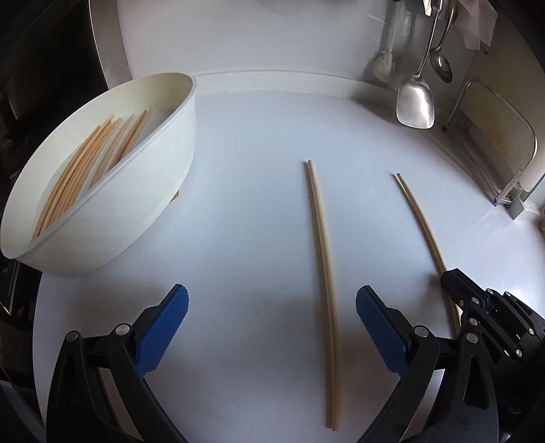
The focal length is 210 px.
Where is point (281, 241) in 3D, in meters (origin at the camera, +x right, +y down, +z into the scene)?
(0.008, 0.011, 0.162)

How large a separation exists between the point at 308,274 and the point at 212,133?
0.207m

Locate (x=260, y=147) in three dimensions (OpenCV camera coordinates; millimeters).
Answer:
(-13, -90, 224)

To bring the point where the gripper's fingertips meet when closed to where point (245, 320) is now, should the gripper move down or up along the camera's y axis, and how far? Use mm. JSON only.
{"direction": "down", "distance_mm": 27}

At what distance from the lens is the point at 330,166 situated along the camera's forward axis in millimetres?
211

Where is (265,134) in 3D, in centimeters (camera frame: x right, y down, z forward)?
(-0.7, -11.4, 23.9)

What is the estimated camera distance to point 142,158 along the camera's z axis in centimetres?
10.8

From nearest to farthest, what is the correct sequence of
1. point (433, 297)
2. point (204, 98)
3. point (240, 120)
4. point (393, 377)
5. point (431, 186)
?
1. point (393, 377)
2. point (433, 297)
3. point (431, 186)
4. point (240, 120)
5. point (204, 98)

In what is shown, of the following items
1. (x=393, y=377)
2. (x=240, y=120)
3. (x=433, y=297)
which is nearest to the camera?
(x=393, y=377)

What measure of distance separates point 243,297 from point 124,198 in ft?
0.344

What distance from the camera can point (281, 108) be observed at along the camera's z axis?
0.281 meters

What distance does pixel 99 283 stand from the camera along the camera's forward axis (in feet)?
0.436

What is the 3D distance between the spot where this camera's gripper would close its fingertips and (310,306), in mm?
34

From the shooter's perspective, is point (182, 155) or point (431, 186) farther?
point (431, 186)

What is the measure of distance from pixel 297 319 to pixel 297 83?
36.5 centimetres

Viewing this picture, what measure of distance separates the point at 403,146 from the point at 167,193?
311 millimetres

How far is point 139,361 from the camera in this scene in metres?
0.052

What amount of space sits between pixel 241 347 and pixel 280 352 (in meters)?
0.025

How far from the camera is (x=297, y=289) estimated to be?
142mm

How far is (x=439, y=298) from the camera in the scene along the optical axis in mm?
134

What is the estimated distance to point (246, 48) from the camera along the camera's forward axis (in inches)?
10.07

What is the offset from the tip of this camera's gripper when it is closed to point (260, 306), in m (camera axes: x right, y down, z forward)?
(-0.008, 0.019, 0.004)

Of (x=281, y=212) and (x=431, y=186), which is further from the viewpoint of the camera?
(x=431, y=186)

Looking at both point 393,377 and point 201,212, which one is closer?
point 393,377

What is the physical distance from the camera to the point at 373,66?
0.261 meters

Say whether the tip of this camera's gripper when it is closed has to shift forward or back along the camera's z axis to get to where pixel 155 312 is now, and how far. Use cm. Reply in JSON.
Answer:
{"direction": "back", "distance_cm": 5.5}

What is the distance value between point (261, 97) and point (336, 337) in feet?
1.145
